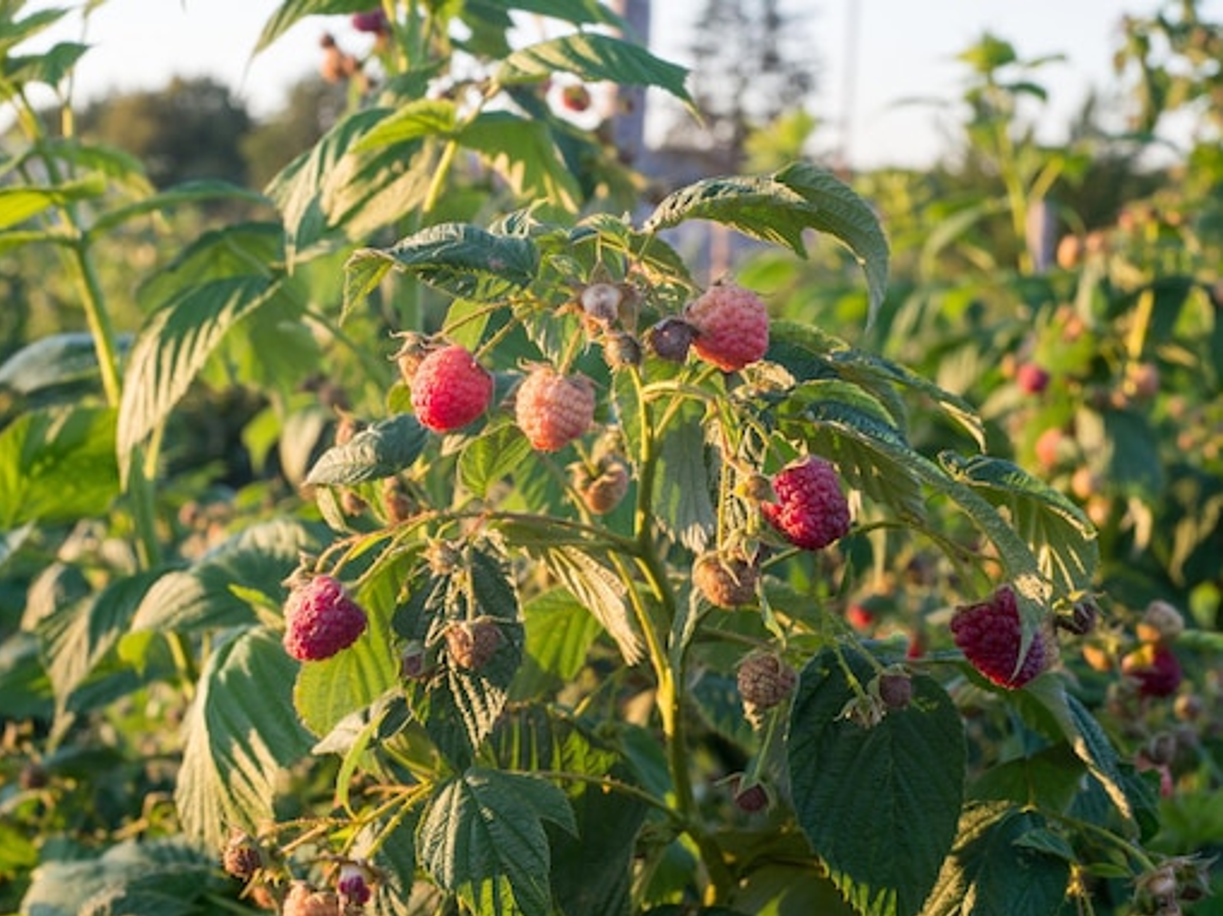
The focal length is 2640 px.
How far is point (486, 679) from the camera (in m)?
0.609
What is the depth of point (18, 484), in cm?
93.4
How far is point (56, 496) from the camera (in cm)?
93.0
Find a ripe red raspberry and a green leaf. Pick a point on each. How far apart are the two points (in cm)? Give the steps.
Ripe red raspberry: pixel (998, 640), depth: about 62.0 cm
Green leaf: pixel (875, 787), depth: about 62.6 cm
Difference across the image: about 4.5 cm
Depth difference = 62.6 - 62.0 = 0.6 cm
Total distance = sqrt(difference across the image^2 + depth difference^2) = sqrt(4.5^2 + 0.6^2) = 4.5 cm
